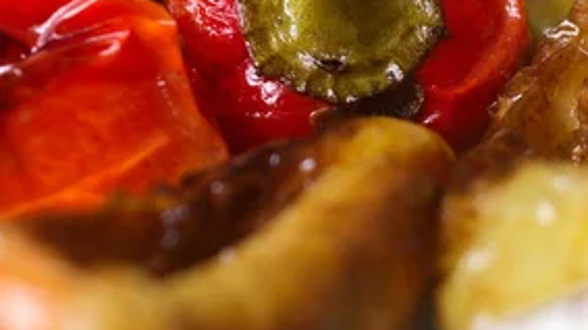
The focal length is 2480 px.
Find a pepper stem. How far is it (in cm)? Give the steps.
Pixel: (339, 3)
Opposite edges: (237, 1), (439, 5)
Size in the image = sqrt((439 - 237)^2 + (5 - 1)^2) = 202 px
Real size ≈ 2.4 cm
Depth = focal length * real size / size in the image = 2480 * 2.4 / 202 = 29.5 cm
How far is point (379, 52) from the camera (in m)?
0.294
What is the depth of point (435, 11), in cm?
29.6
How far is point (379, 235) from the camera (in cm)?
26.1
